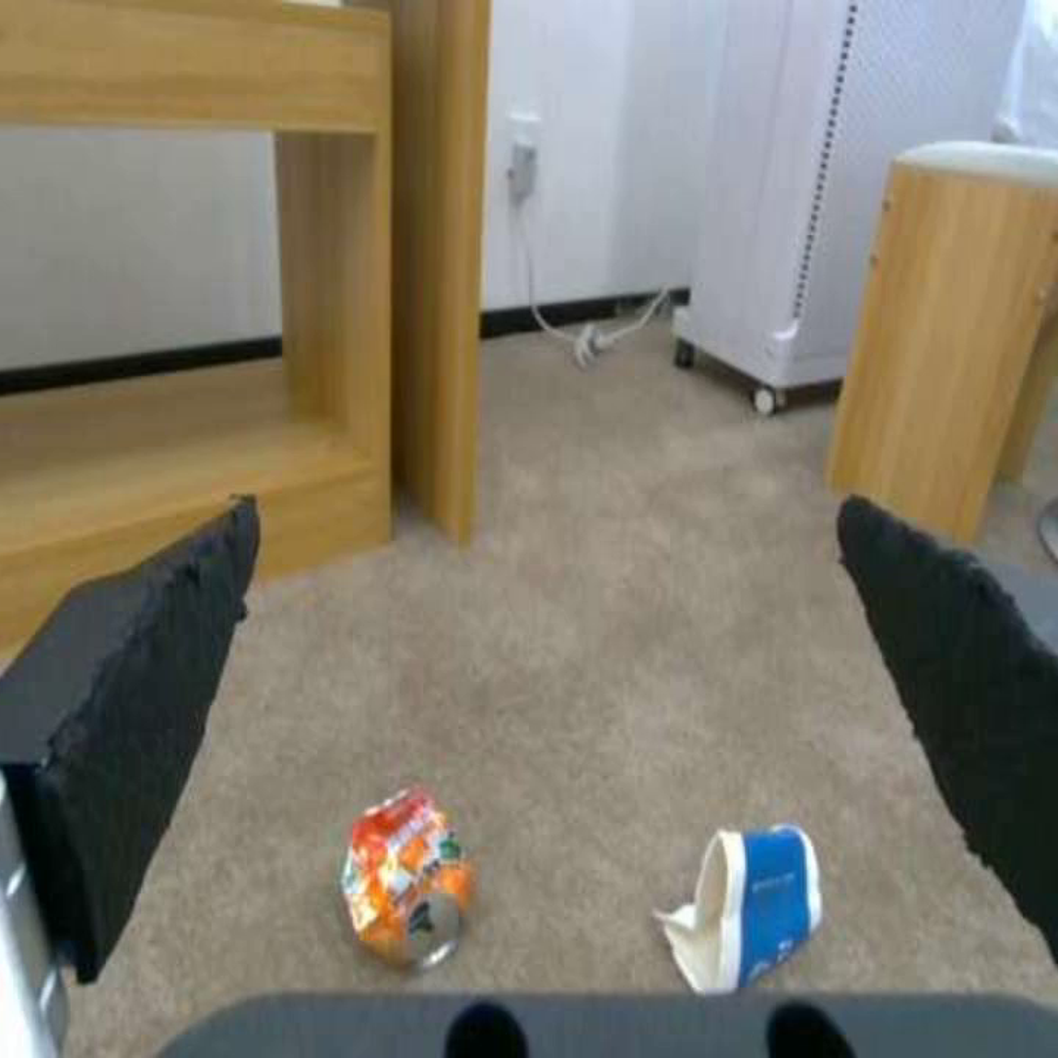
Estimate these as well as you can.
(1) Tell me the actual length of the squashed blue-white paper cup at (753, 904).
Solution: Estimated 0.130 m.
(2) How far does the squashed blue-white paper cup at (753, 904) lie from the point of view of this shot?
Solution: Roughly 0.511 m.
(3) Does the squashed blue-white paper cup at (753, 904) measure less than 0.2 m from side to side? Yes or no?
Solution: Yes.
